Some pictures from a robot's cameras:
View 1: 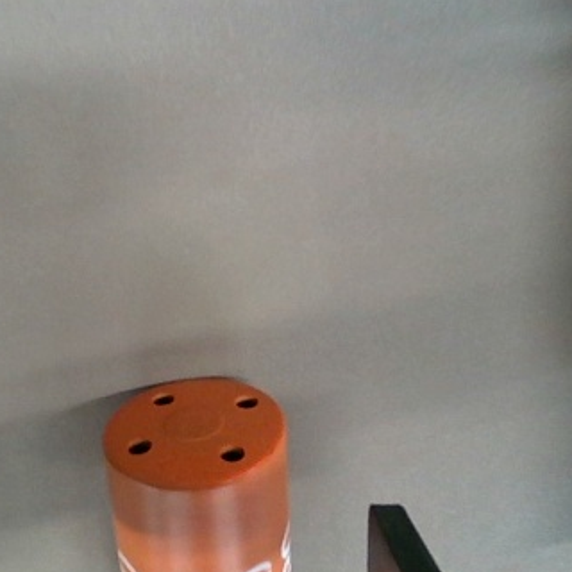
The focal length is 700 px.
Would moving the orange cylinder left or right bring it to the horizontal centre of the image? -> Right
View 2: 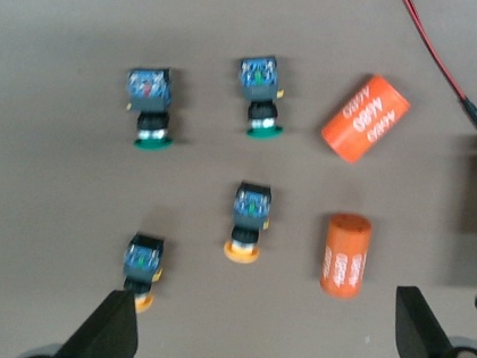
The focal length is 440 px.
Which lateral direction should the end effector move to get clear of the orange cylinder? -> Left
